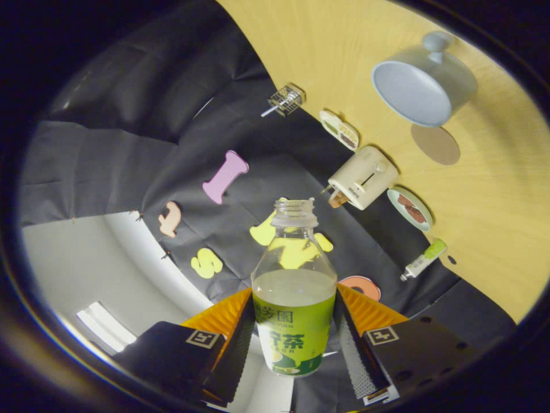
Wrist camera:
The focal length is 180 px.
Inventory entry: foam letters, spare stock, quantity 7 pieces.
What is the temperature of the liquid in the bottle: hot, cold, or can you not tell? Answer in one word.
Unknown
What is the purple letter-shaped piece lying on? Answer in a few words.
On the black cloth
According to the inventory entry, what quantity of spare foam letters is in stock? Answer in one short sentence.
The entry lists 7 pieces.
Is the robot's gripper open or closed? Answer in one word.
Closed
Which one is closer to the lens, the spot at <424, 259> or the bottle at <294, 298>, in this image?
the bottle
